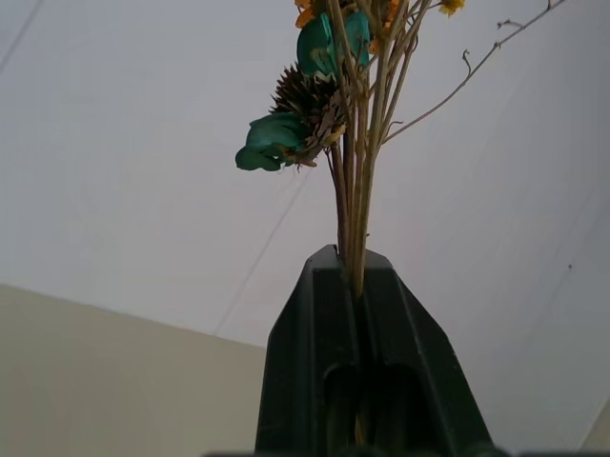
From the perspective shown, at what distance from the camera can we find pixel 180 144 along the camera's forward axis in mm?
468

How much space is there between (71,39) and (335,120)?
0.407 m

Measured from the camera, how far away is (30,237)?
407 millimetres

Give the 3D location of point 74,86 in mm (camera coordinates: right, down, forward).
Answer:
(-242, -154, 385)

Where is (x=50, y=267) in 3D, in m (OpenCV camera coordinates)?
(-0.296, 0.040, 0.429)

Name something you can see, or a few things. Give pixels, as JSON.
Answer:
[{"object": "stems", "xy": [355, 205]}]

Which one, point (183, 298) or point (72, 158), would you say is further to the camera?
point (183, 298)

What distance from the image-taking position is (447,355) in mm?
64

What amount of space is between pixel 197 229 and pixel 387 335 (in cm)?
48.7

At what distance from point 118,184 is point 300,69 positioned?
1.340 feet

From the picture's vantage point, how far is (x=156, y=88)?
16.92 inches

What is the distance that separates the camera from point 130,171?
44.5 centimetres

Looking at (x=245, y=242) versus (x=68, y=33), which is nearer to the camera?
(x=68, y=33)

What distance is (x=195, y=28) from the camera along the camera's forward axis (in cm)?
42.6

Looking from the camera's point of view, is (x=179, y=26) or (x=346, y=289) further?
(x=179, y=26)

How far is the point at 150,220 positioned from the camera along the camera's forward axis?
47.8cm

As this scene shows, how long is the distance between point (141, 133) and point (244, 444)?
370 millimetres

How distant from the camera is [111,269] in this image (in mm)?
471
